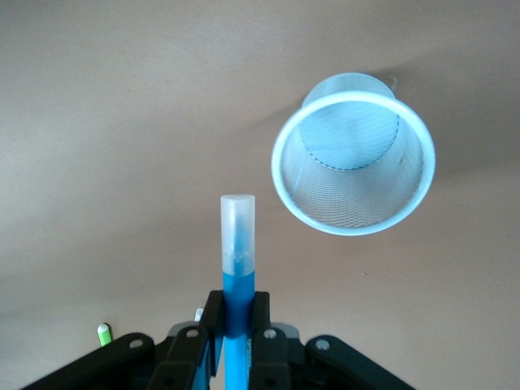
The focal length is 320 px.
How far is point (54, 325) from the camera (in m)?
0.552
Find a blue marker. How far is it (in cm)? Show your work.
Pixel: (237, 207)
Opposite edges: (223, 292), (253, 292)
Apparent size = 253 − 223 = 30 px
True size ≈ 1.3 cm
Depth = focal length × true size / apparent size = 320 × 1.3 / 30 = 13.9 cm
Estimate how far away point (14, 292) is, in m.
0.529
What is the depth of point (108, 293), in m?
0.464
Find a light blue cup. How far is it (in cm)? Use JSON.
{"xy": [353, 162], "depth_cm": 27.1}
